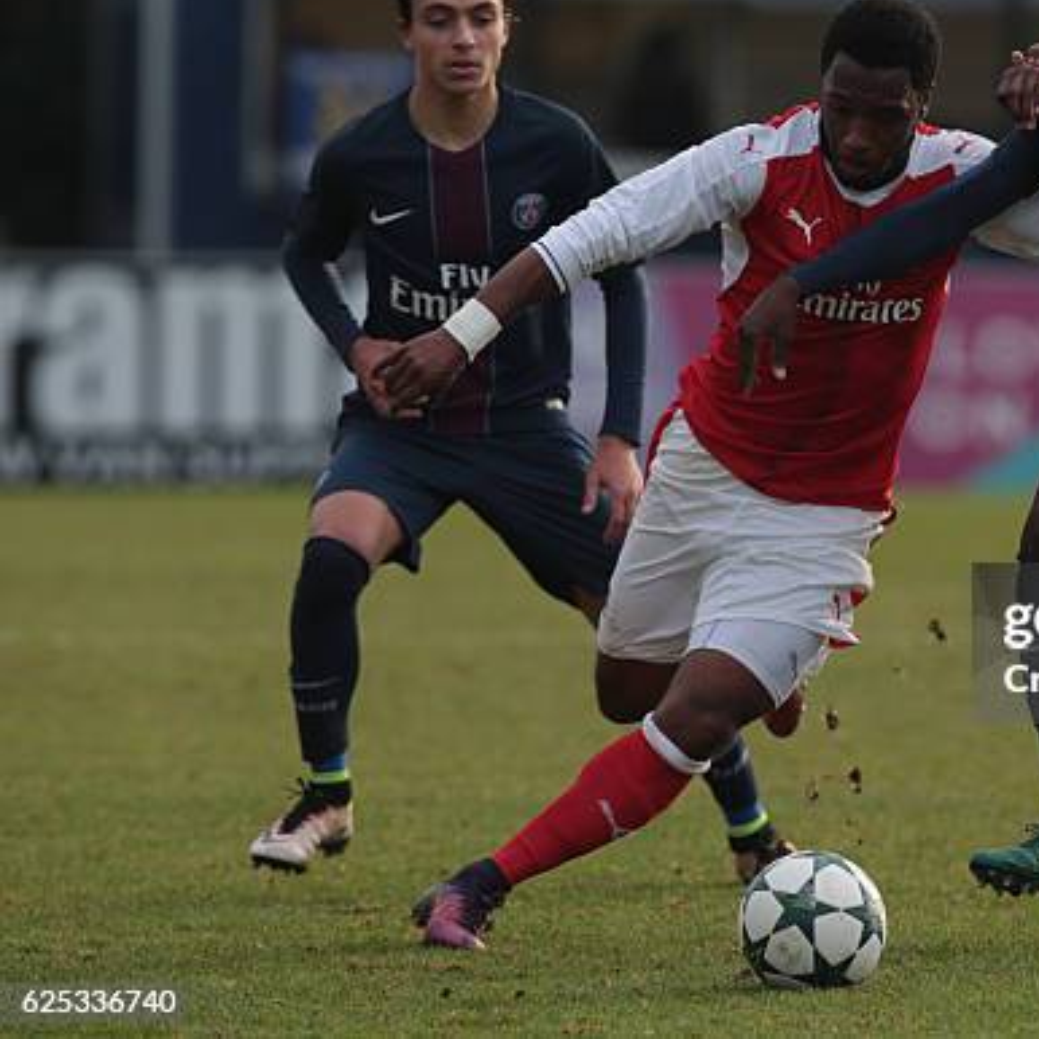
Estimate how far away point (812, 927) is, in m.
13.38
